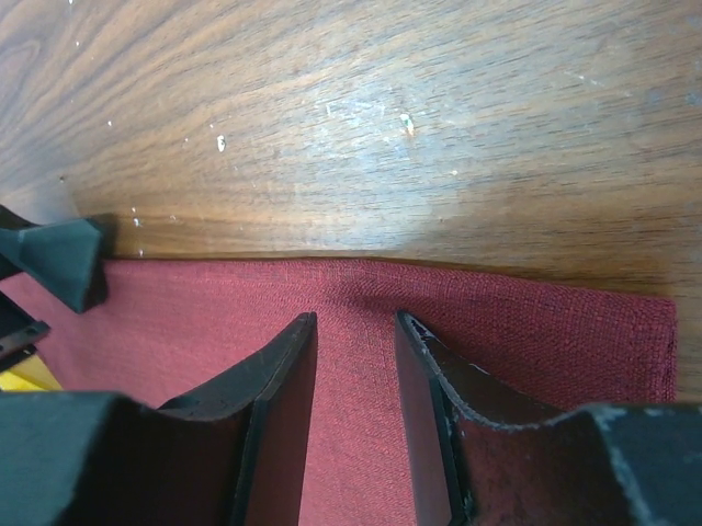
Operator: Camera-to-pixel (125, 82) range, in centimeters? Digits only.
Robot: 19.7
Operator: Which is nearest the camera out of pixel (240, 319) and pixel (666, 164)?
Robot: pixel (666, 164)
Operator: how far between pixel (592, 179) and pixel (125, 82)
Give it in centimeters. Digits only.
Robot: 20.0
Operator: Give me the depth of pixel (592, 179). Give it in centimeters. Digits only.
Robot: 10.5
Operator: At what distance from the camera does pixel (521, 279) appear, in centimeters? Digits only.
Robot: 12.3
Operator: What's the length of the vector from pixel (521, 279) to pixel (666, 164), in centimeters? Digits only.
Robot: 4.4
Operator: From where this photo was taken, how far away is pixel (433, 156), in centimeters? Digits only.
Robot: 12.6
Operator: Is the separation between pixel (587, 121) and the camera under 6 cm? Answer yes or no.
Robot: No
